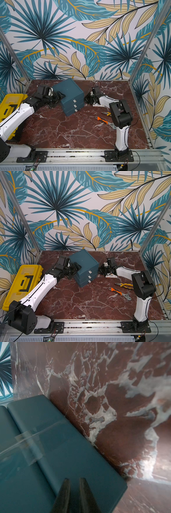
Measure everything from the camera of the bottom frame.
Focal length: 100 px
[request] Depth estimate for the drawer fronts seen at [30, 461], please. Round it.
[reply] The depth of the drawer fronts seen at [30, 461] is 11 cm.
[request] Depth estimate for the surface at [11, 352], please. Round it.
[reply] The depth of the surface at [11, 352] is 27 cm.
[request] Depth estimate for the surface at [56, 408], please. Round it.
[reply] The depth of the surface at [56, 408] is 18 cm.
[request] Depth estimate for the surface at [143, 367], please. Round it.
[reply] The depth of the surface at [143, 367] is 8 cm.
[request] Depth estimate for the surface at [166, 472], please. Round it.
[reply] The depth of the surface at [166, 472] is 9 cm.
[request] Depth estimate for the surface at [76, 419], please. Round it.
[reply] The depth of the surface at [76, 419] is 16 cm.
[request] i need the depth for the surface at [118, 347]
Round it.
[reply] The distance from the camera to the surface at [118, 347] is 8 cm.
